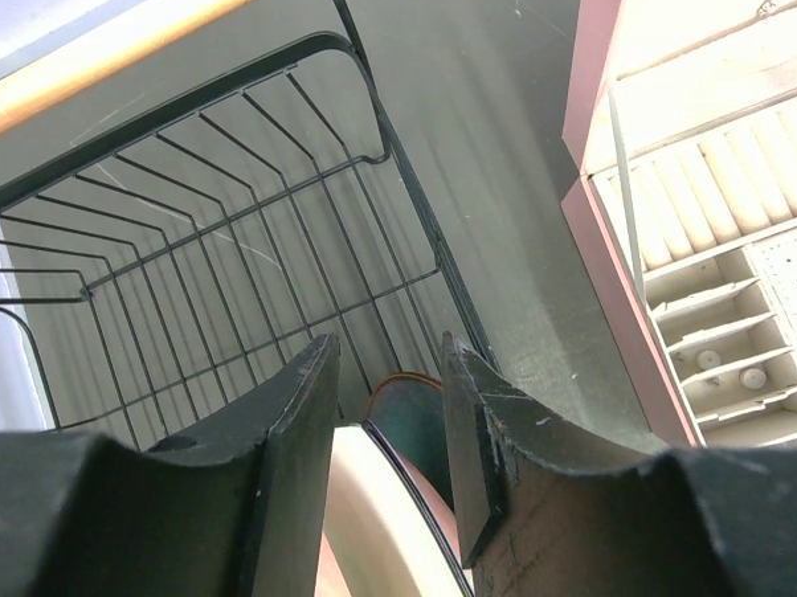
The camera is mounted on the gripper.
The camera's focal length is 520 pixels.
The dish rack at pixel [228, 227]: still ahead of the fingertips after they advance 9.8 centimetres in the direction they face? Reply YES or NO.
YES.
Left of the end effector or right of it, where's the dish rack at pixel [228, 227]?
left
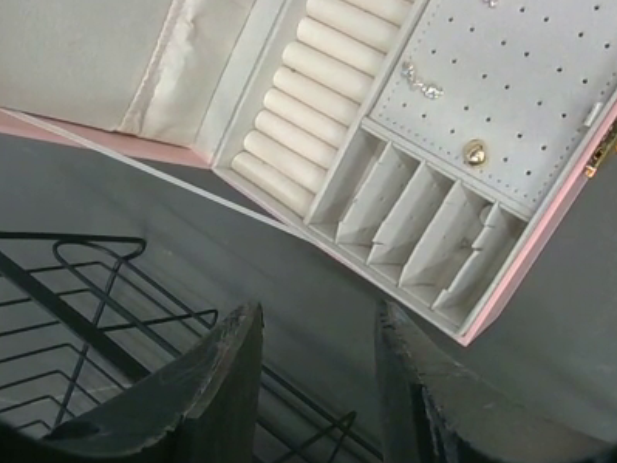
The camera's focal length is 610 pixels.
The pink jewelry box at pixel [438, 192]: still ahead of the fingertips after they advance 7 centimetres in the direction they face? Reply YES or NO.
YES.
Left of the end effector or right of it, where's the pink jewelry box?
right
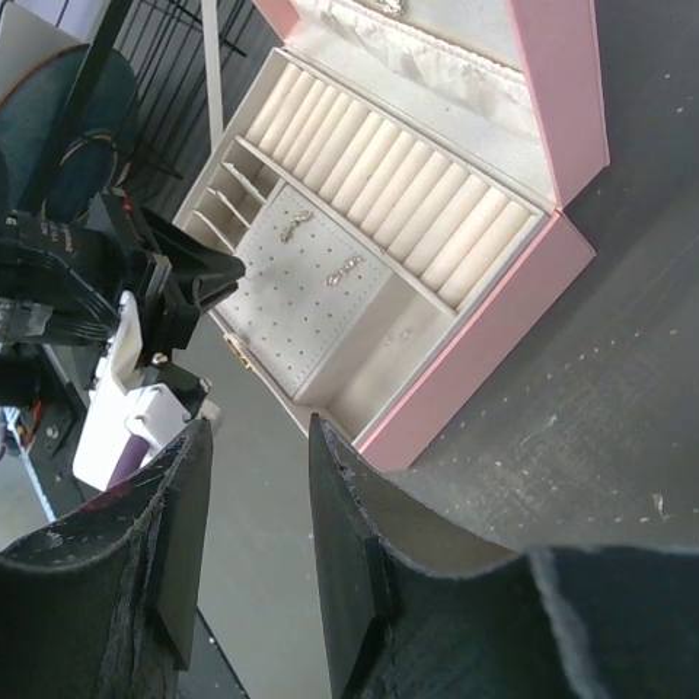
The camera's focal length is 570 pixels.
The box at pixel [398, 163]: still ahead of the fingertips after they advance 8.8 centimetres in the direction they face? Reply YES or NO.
YES.
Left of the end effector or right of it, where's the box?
right
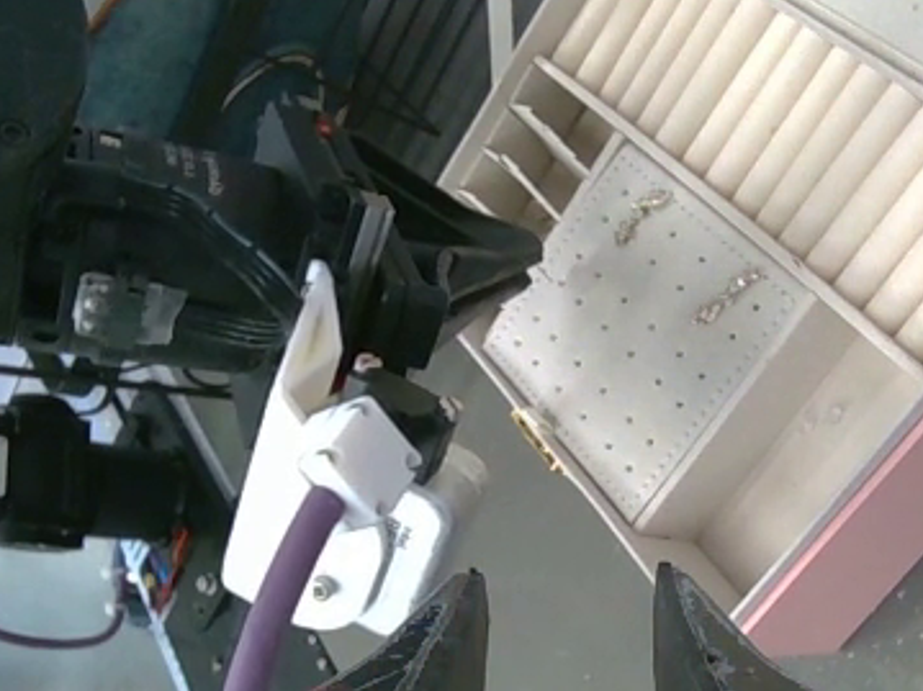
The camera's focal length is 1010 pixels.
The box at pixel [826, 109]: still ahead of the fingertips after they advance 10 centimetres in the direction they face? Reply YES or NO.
YES.
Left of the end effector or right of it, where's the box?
right
